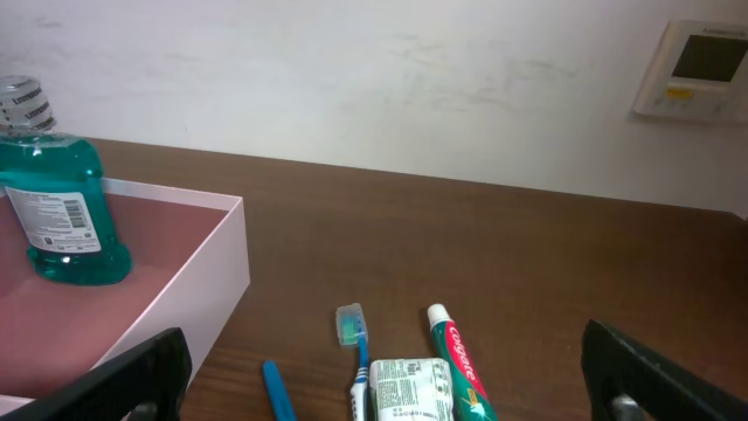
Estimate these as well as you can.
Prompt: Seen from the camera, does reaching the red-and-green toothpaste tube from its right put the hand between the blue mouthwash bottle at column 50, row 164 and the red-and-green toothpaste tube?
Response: no

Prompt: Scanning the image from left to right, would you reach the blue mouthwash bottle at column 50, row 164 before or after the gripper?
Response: before

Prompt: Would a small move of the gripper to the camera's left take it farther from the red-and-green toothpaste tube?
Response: yes

